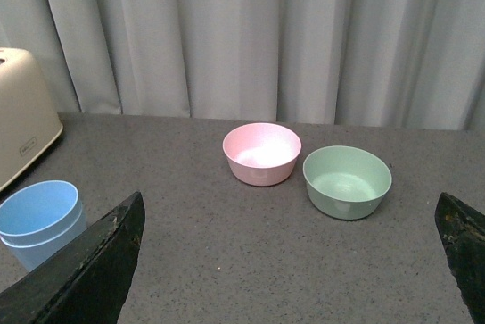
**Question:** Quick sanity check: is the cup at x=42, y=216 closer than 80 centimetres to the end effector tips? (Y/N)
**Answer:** Y

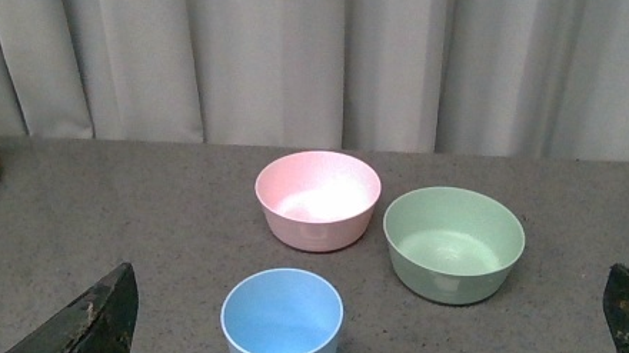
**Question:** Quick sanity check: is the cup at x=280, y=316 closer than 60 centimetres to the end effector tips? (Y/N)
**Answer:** Y

